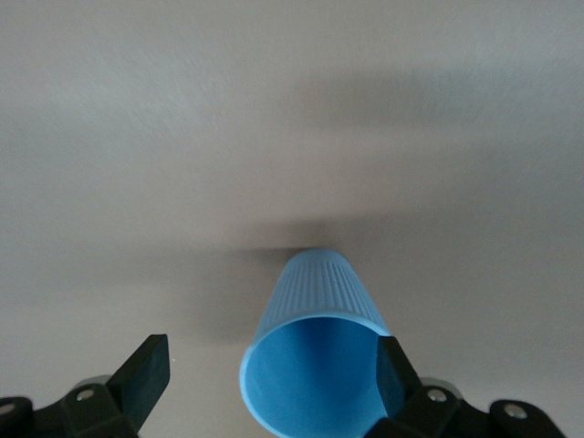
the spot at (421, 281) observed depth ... 26.6 centimetres
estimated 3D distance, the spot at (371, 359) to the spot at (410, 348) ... 9.2 centimetres
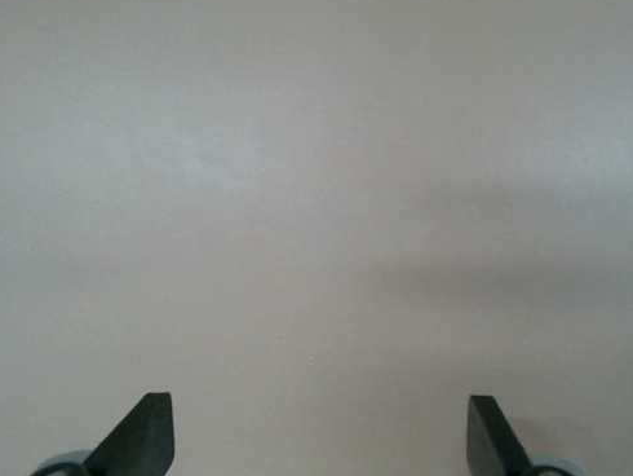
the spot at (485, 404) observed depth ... 13.9 centimetres
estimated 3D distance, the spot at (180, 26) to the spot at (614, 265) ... 53.0 centimetres
